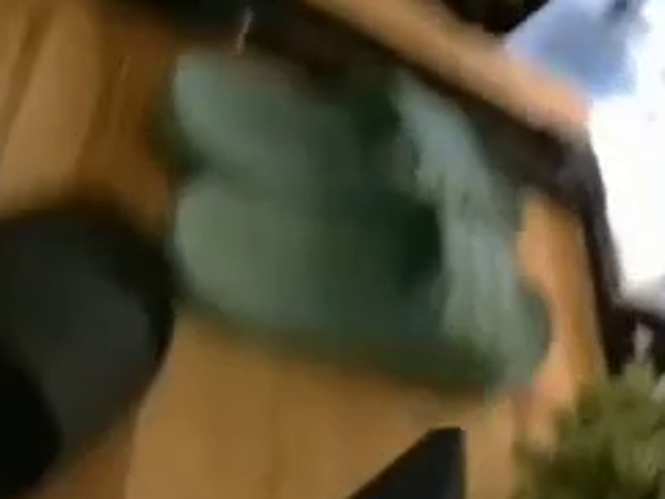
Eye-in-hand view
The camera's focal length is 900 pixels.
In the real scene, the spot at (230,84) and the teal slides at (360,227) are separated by 11.1 cm, point to point.
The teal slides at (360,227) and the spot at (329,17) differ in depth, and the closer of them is the teal slides at (360,227).
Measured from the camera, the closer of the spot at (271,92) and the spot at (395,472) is the spot at (395,472).
